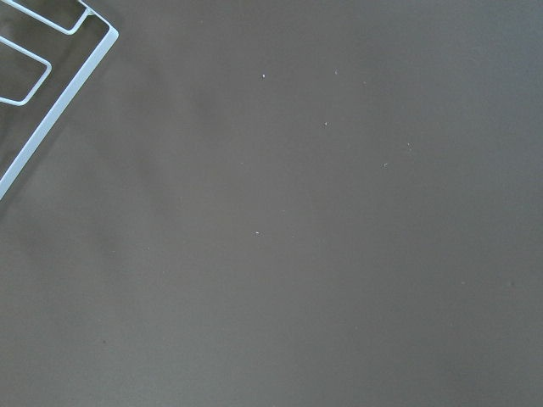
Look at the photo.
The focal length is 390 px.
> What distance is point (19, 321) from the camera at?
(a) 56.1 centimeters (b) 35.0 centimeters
b
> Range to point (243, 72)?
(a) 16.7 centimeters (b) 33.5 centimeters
b
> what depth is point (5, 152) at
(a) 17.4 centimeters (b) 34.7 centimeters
b
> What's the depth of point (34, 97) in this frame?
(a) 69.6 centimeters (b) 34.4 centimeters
b
